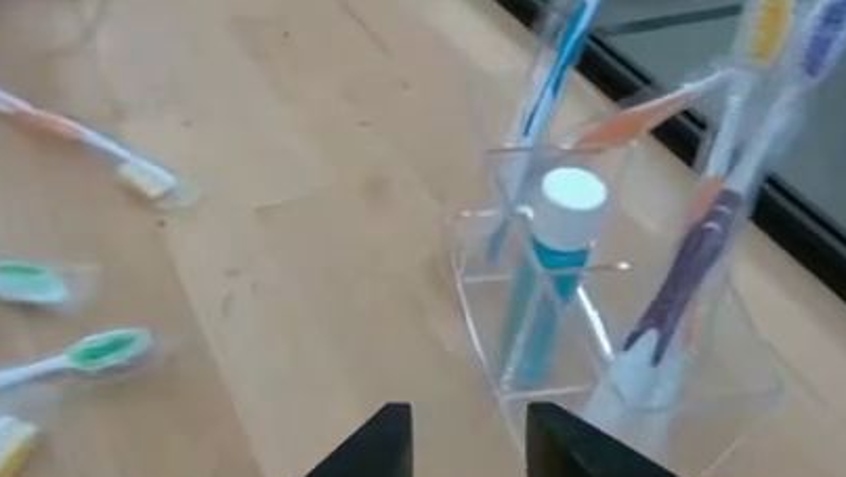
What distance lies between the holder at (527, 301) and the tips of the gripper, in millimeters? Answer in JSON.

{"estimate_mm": 150}

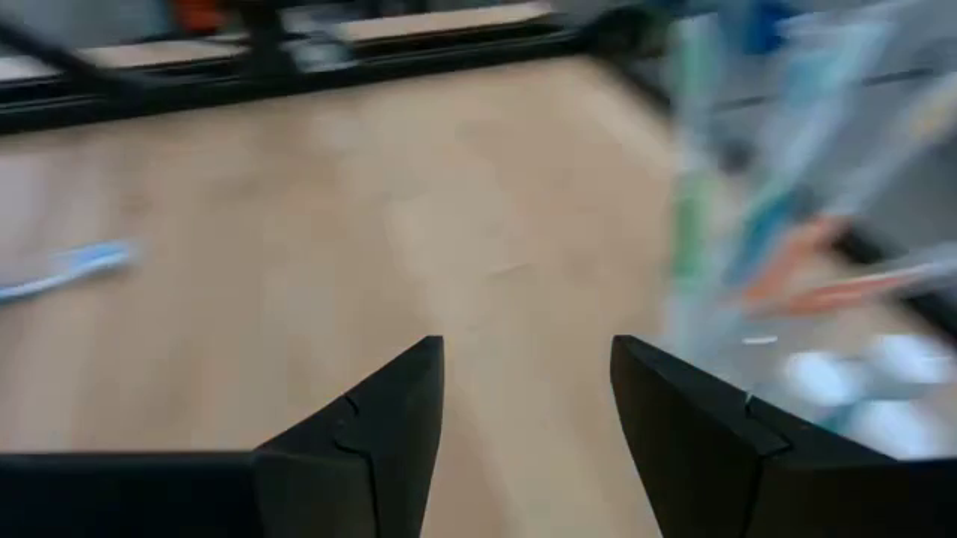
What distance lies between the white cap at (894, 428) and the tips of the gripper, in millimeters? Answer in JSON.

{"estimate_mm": 142}

